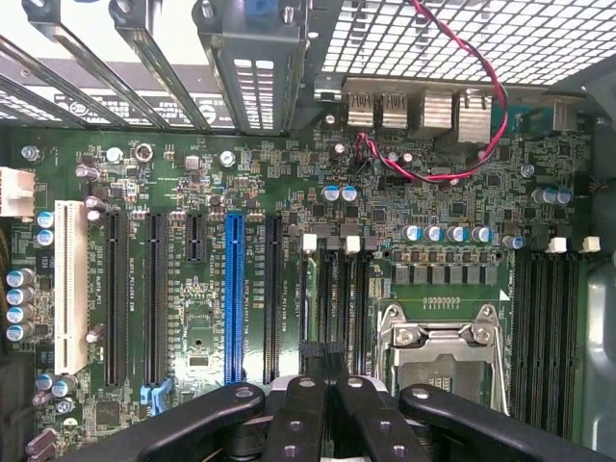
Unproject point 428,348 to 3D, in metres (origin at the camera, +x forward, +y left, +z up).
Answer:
(0.207, -0.067, -0.062)

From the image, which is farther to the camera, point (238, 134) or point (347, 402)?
point (238, 134)

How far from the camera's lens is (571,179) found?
0.727 ft

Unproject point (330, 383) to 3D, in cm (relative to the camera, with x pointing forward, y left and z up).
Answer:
(11.5, -0.7, -4.5)

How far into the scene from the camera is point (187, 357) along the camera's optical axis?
0.668 feet

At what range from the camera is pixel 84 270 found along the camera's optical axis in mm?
194

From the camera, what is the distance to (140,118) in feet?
0.59

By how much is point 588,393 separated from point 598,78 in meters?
0.18

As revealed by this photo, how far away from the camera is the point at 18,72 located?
127 millimetres

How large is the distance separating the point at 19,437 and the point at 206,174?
15.8 centimetres

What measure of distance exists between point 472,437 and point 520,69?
5.86 inches

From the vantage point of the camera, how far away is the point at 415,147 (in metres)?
0.21

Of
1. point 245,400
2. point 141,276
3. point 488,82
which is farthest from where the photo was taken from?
point 141,276

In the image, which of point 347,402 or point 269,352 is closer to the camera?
point 347,402

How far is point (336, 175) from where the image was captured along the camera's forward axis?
208 mm

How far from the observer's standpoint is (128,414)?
202 millimetres

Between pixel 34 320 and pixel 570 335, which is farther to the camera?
pixel 570 335

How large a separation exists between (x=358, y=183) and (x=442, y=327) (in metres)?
0.09

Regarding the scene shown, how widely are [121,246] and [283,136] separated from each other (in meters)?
0.10

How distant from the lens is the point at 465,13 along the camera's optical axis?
11.9 centimetres

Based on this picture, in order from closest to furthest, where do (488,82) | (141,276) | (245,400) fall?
1. (245,400)
2. (488,82)
3. (141,276)

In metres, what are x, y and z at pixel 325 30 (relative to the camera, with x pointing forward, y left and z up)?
(0.131, -0.006, 0.071)
